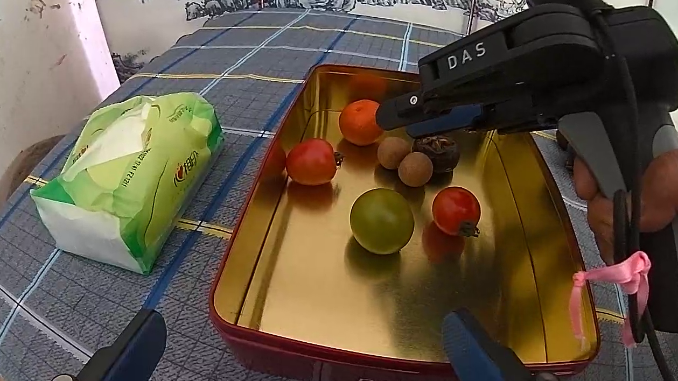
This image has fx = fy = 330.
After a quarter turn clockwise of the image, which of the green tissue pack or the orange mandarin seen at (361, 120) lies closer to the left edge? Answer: The green tissue pack.
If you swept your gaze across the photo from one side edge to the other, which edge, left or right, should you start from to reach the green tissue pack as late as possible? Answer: Right.
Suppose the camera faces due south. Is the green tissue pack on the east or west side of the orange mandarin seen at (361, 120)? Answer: East.
